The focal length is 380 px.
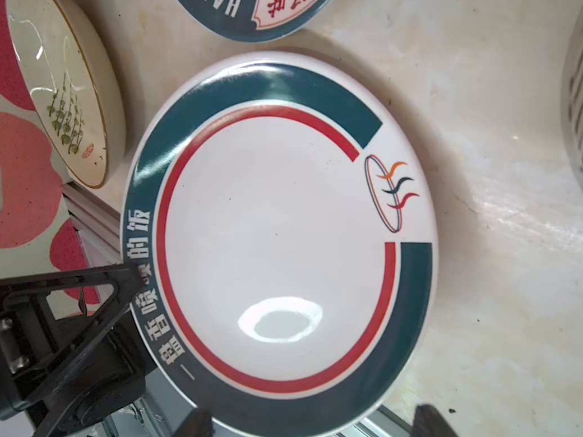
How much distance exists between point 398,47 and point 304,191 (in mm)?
79

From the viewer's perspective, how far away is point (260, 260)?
223 mm

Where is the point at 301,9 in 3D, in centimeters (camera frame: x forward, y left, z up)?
(15.9, -0.5, 8.3)

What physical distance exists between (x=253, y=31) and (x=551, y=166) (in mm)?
140

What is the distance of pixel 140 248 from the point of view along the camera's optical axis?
244mm

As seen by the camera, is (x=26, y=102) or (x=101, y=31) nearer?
(x=101, y=31)

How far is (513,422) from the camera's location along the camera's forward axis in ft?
0.602

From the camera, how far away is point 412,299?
0.168 metres

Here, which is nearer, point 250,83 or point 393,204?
point 393,204

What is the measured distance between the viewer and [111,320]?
0.722 ft

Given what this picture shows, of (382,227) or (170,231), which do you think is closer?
(382,227)

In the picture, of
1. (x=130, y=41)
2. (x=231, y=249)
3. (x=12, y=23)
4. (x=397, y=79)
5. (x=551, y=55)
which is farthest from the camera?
(x=12, y=23)

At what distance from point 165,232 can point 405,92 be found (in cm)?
16.2

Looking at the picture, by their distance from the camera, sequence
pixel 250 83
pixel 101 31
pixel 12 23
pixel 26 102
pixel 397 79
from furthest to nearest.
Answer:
pixel 26 102 → pixel 12 23 → pixel 101 31 → pixel 250 83 → pixel 397 79

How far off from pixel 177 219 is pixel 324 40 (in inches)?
5.18

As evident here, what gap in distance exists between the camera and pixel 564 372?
0.156m

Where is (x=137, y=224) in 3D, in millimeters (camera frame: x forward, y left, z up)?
(241, 96, -3)

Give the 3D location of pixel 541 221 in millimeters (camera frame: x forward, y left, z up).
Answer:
(140, -97, -1)

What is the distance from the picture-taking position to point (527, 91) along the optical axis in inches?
5.01

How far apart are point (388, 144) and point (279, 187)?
6.7cm

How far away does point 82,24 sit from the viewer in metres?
0.291

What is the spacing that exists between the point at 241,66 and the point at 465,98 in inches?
4.21

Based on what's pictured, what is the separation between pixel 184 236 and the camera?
0.782 ft
